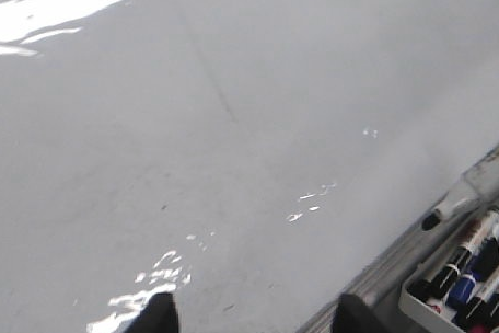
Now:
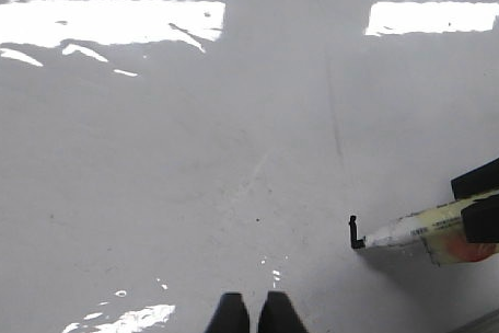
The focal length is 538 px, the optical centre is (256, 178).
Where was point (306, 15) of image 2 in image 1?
out of view
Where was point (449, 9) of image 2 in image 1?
out of view
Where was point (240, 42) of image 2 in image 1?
[85, 32]
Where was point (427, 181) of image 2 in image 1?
[330, 105]
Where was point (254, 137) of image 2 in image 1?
[133, 126]
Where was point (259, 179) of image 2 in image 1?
[153, 166]
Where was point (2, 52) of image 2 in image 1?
out of view
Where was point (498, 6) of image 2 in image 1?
out of view
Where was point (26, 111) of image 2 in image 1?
out of view
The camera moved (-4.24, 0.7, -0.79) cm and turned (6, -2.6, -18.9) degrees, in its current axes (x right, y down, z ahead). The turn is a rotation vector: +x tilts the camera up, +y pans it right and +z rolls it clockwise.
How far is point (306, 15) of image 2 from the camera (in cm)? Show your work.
In image 1: out of view, so can't triangulate
Depth: about 32.9 cm
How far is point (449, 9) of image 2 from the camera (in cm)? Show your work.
In image 1: out of view, so can't triangulate
Depth: about 40.6 cm
